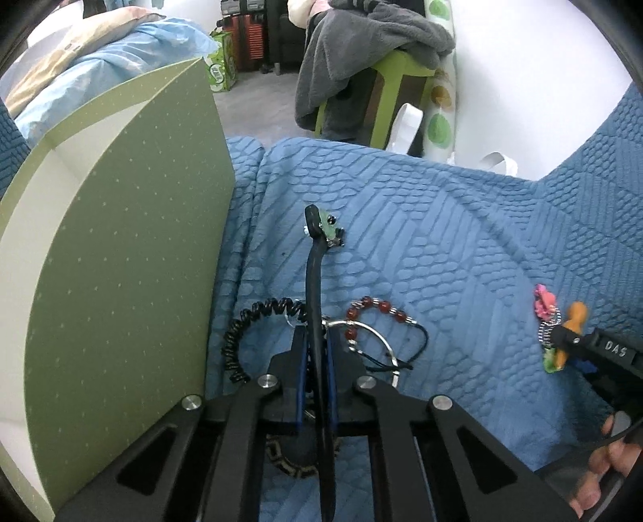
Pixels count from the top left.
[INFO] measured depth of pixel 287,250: 16.8 centimeters
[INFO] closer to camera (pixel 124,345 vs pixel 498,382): pixel 124,345
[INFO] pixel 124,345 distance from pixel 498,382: 23.6 centimeters
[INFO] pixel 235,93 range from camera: 102.1 centimeters
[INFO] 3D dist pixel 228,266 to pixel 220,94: 136.0 centimeters
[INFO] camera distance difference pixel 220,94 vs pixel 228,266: 86.9 centimeters
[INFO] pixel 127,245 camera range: 7.0 centimeters
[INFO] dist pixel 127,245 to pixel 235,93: 137.5 centimeters
